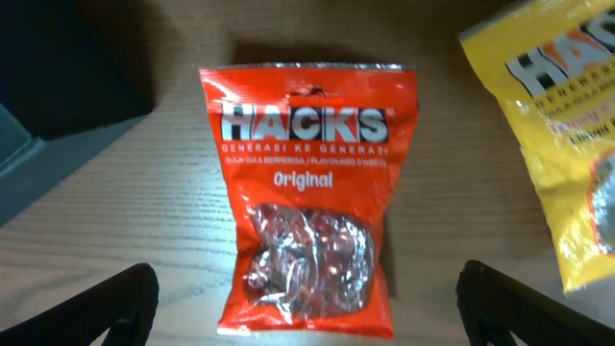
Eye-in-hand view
depth of the packet seen at (312, 120): 6 inches
claw alignment to the packet seen at (312, 120): right: 0 inches, then up: 1 inch
